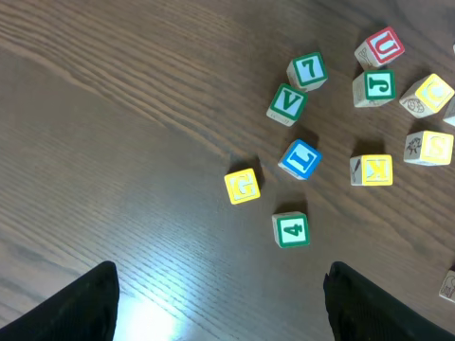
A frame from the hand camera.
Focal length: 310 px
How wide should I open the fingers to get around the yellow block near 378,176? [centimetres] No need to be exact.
3
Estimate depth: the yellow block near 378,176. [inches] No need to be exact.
12
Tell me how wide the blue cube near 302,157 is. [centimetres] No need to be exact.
3
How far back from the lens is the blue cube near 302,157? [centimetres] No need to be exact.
31
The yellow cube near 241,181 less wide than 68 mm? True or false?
True.
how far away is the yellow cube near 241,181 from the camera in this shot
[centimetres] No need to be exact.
31
